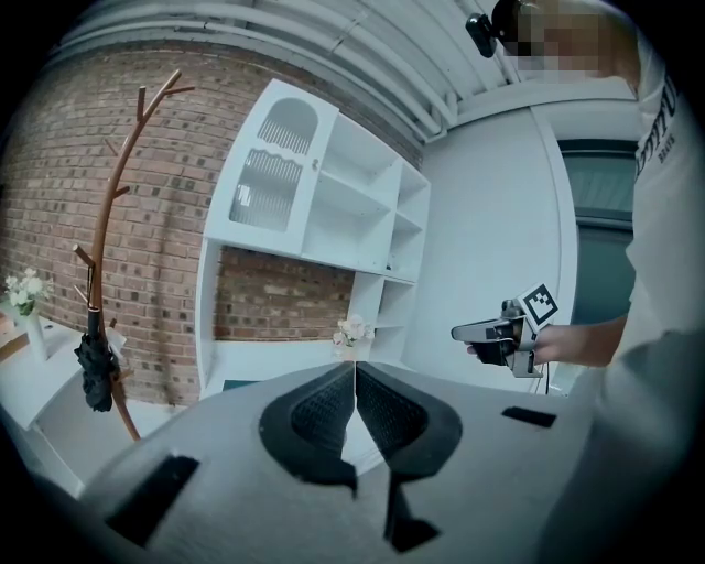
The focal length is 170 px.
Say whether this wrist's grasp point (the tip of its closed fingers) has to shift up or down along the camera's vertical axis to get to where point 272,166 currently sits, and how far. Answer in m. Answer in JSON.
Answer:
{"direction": "up", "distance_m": 0.419}

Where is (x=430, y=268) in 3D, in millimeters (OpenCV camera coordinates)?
(608, -107, 1238)

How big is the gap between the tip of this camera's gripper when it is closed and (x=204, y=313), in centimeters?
59.5

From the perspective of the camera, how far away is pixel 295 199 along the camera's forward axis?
492 millimetres

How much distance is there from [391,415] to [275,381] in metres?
0.06

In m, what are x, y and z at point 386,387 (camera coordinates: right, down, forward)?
(0.017, 0.055, 0.077)

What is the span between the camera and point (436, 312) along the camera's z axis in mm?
1152

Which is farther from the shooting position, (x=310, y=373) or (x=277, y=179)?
(x=277, y=179)

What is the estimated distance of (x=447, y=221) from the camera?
1.15 metres

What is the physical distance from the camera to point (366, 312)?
2.755 ft

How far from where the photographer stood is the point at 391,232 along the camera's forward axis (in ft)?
2.53

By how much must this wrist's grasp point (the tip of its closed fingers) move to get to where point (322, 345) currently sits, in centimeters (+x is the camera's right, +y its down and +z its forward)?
(-17.8, 30.2, 77.8)

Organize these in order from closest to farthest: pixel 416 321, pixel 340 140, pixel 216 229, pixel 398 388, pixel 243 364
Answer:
pixel 398 388 → pixel 216 229 → pixel 243 364 → pixel 340 140 → pixel 416 321

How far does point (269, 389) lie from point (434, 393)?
0.258 ft

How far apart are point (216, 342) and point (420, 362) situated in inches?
52.55

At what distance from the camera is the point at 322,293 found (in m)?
0.95

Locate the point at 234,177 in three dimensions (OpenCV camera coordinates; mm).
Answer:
(-345, -303, 377)

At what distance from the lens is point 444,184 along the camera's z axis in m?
1.18

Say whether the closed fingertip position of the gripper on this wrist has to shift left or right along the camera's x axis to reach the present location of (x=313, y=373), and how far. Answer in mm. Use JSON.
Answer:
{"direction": "left", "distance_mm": 31}

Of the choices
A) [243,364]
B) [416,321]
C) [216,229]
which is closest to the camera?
[216,229]

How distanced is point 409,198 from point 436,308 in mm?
814

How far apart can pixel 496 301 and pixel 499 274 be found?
167mm

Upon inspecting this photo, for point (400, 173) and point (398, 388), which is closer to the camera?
point (398, 388)

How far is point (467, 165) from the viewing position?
40.12 inches

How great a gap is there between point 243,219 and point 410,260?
86.5 centimetres

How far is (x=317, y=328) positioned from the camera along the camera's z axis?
96.6cm

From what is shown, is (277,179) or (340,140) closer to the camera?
(277,179)
